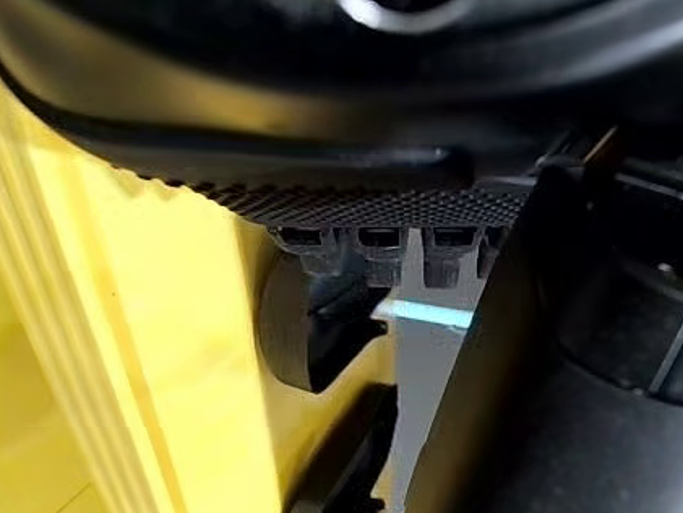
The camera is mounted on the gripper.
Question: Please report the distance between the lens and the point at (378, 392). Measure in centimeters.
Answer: 62

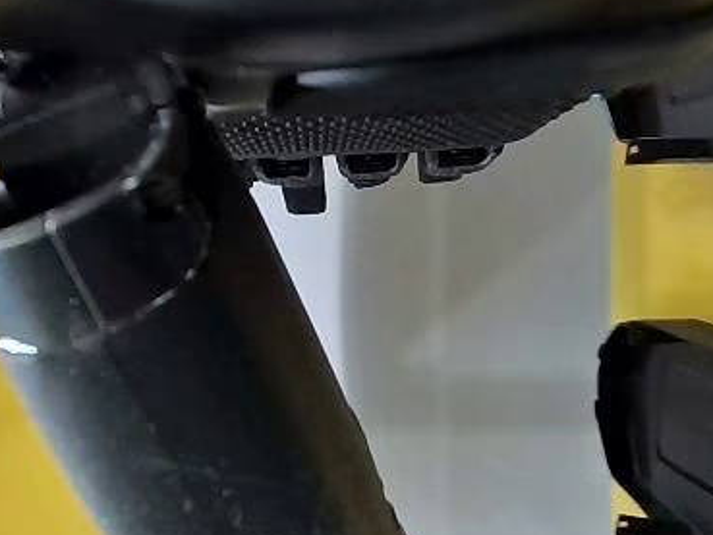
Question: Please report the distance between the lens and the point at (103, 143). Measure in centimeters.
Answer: 6

